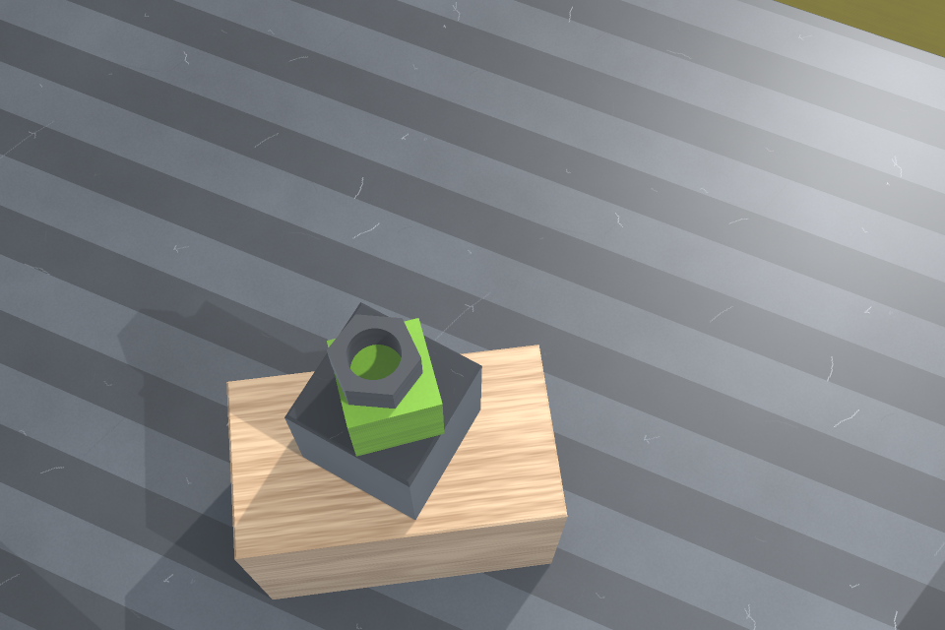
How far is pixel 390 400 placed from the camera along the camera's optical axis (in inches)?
10.27

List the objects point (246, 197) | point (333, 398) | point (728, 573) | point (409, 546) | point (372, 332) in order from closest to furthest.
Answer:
point (372, 332) → point (333, 398) → point (409, 546) → point (728, 573) → point (246, 197)

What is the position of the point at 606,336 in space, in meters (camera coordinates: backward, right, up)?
(-0.415, 0.050, -0.008)

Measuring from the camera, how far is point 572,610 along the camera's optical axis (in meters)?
0.375

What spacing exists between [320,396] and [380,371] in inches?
1.14

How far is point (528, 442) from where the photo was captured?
0.327 meters

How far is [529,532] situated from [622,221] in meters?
0.149

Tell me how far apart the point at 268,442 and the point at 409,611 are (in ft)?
0.286

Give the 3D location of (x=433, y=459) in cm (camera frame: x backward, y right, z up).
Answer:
(-29.6, -1.0, -3.8)

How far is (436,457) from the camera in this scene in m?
0.299

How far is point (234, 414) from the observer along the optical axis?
0.330 m

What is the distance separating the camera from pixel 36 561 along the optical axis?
381mm

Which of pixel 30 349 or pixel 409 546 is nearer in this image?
pixel 409 546

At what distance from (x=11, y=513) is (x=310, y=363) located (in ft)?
0.375

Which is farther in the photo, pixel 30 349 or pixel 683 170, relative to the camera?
pixel 683 170

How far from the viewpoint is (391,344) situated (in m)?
0.270

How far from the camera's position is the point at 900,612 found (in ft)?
1.230
